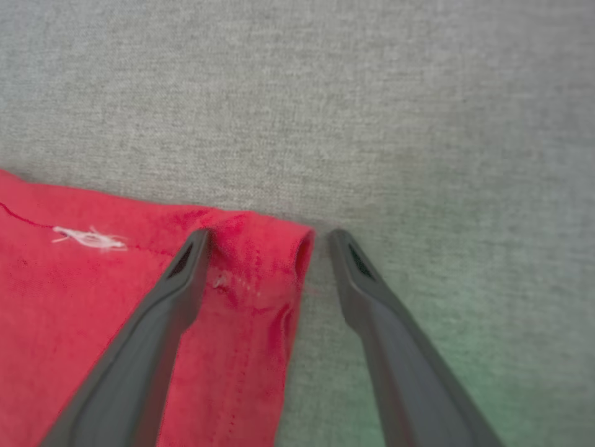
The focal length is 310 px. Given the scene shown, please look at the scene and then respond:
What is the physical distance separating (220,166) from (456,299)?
0.082 m

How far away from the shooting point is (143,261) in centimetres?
9.9

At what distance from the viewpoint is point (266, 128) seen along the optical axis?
10.1cm

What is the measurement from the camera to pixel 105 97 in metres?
0.109

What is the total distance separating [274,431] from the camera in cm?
8.7

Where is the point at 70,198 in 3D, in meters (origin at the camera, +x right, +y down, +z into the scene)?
(-0.085, -0.009, 0.105)

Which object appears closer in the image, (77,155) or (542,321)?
(542,321)

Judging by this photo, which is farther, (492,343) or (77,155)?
(77,155)

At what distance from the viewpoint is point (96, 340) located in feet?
0.323

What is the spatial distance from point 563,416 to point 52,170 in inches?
7.30

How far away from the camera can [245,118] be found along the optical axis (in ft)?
0.332

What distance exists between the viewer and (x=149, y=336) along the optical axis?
65 millimetres

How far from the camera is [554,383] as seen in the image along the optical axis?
0.280 feet

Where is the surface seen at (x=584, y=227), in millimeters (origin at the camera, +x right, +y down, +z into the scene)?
(78, 1, 88)

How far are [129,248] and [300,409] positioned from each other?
2.95 inches

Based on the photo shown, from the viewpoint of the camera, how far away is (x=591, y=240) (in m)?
0.088

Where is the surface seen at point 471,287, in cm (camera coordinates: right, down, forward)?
(4.9, 1.8, 9.0)

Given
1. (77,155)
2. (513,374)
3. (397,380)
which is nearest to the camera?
(397,380)

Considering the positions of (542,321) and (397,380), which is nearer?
(397,380)

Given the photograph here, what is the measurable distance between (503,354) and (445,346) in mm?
15

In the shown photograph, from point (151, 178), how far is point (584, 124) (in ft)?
0.439

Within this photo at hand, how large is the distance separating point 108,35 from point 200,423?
0.146m

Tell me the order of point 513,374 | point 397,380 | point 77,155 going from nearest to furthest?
point 397,380 < point 513,374 < point 77,155
